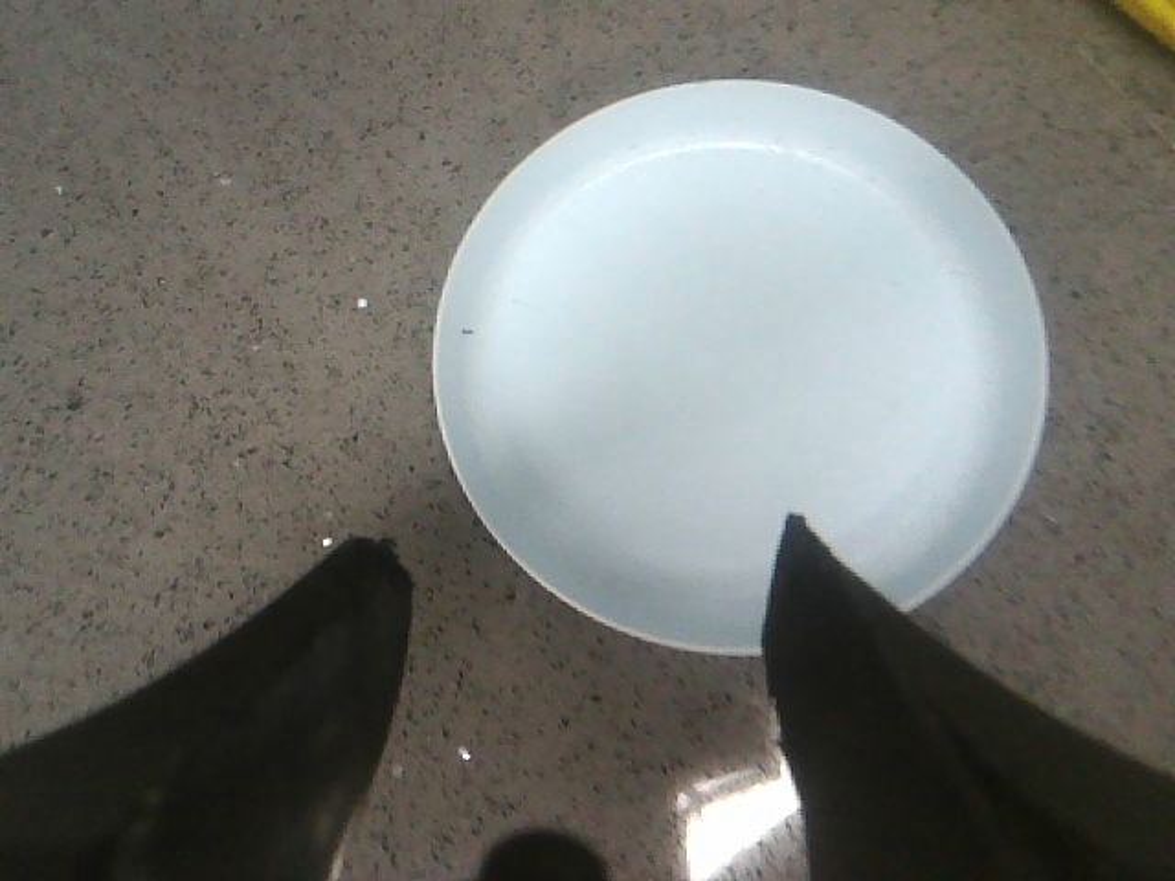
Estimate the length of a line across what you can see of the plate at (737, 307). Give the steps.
Actual size ≈ 18.4 cm
Edge pixels: (446, 446), (1028, 278)
Size in the image = sqrt((1028 - 446)^2 + (446 - 278)^2) = 606 px
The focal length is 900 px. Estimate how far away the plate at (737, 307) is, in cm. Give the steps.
Distance from the camera = focal length * actual size / size in the image = 900 * 18.4 / 606 = 27.3 cm
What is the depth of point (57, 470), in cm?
29.0
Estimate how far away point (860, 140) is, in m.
0.293
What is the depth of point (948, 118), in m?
0.311
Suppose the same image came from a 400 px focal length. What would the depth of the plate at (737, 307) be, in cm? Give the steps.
Distance from the camera = focal length * actual size / size in the image = 400 * 18.4 / 606 = 12.1 cm
